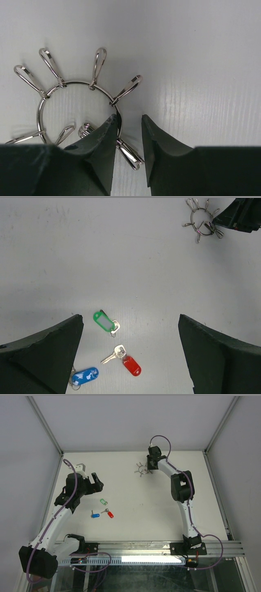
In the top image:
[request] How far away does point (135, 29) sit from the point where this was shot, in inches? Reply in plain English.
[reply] Relative to the camera, point (135, 29) sits at a depth of 5.4 inches.
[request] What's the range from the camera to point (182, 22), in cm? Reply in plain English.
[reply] Seen from the camera, point (182, 22) lies at a depth of 13.4 centimeters.
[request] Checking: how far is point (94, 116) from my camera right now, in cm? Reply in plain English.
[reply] Relative to the camera, point (94, 116) sits at a depth of 15.2 centimeters.
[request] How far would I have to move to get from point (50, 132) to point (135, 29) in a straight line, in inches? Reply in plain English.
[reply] The distance separating point (50, 132) and point (135, 29) is roughly 5.0 inches.
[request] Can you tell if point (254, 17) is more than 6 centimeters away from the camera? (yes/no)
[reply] Yes.
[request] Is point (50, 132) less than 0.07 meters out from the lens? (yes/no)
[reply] No.
